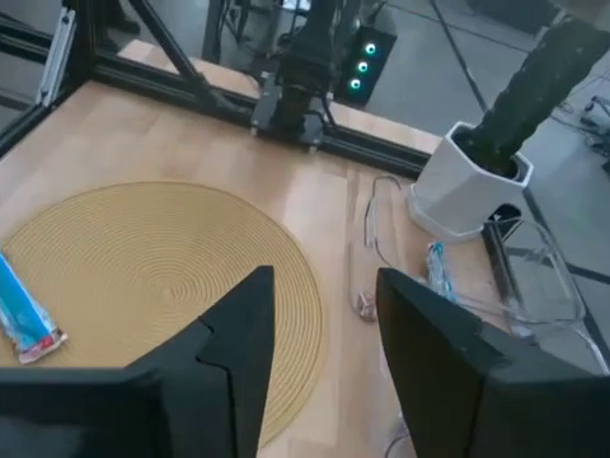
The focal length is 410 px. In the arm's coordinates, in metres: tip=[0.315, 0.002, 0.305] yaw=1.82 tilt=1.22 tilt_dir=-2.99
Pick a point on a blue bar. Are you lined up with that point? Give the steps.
Blue bar: pixel (13, 299)
Spot straight below the gripper: below the picture
Offset right in the picture ≈ -0.199 m
Offset up in the picture ≈ 0.174 m
Picture right, in the arm's axes = (cos(yaw), sin(yaw)) = (cos(1.82), sin(1.82)) = (-0.247, 0.969)
Picture up, in the arm's axes = (-sin(yaw), cos(yaw)) = (-0.969, -0.247)
Move = offset right * picture right + offset up * picture up = -0.199 * (-0.247, 0.969) + 0.174 * (-0.969, -0.247) = (-0.119, -0.236) m
New position = tip + move = (0.315, 0.002) + (-0.119, -0.236) = (0.196, -0.234) m
Length of the move = sqrt((-0.119)^2 + (-0.236)^2) = 0.264 m
Lined up (within 0.02 m)? 0.264 >= 0.02, so no
